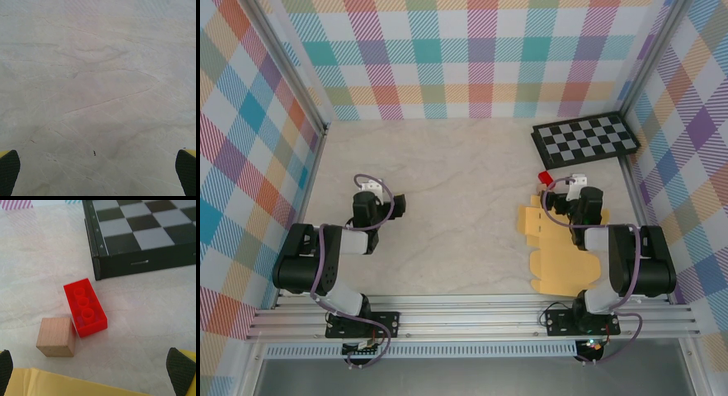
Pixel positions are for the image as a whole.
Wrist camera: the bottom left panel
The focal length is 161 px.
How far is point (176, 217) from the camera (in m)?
0.22
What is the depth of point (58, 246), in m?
0.29
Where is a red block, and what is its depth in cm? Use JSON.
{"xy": [85, 307], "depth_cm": 16.8}
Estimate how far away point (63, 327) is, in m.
0.15
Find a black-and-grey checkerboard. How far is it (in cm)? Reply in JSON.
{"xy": [154, 232], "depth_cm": 20.8}
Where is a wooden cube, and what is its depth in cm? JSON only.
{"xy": [56, 337], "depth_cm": 14.6}
